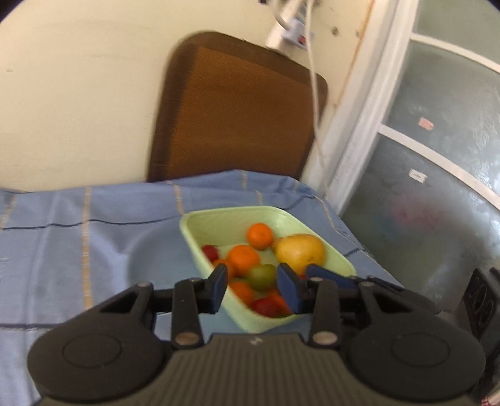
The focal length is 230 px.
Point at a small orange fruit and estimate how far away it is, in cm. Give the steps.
Location: (259, 234)
Edge pixels: (252, 225), (267, 247)
Apparent size = √((267 - 252)² + (247 - 225)²) = 27 px
Physical size ≈ 3.8 cm
Depth = focal length · physical size / apparent size = 230 · 3.8 / 27 = 32.4 cm
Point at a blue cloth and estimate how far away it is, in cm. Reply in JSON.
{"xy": [134, 241], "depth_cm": 25.5}
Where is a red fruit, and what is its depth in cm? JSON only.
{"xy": [211, 251], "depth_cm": 25.9}
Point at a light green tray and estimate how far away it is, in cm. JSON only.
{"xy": [221, 227], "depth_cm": 31.1}
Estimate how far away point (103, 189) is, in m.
0.33
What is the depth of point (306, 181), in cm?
62.6
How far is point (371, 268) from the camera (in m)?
0.38
